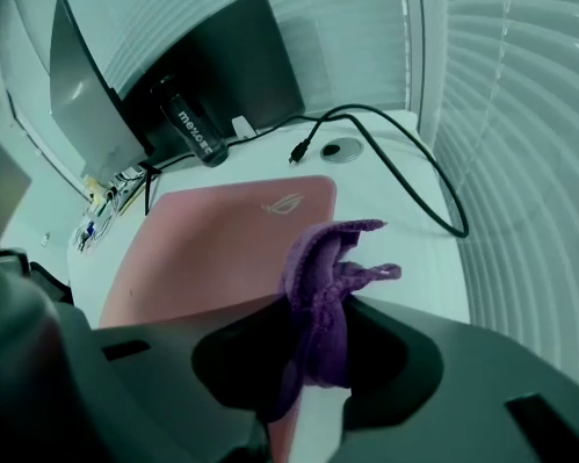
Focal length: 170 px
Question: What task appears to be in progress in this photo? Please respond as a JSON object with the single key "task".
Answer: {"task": "handling a cloth over a desk, possibly to wipe or tidy it"}

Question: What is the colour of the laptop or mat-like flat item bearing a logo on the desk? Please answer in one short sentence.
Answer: The flat item bearing a logo is pink.

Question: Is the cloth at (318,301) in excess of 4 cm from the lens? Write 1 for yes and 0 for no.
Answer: 1

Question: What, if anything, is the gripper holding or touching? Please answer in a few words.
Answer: A crumpled purple cloth.

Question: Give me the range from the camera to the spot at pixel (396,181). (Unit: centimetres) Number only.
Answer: 17.2

